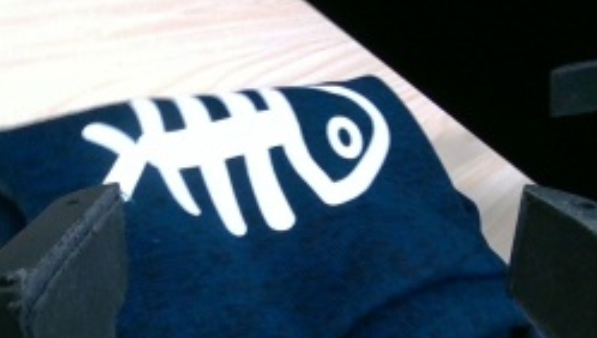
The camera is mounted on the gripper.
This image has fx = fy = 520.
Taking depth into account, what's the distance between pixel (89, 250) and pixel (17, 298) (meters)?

0.02 meters

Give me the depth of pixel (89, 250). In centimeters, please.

8 centimeters

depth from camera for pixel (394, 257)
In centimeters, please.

20 centimeters

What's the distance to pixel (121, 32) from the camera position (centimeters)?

32 centimeters

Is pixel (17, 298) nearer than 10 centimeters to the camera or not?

Yes

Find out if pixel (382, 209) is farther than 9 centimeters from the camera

Yes

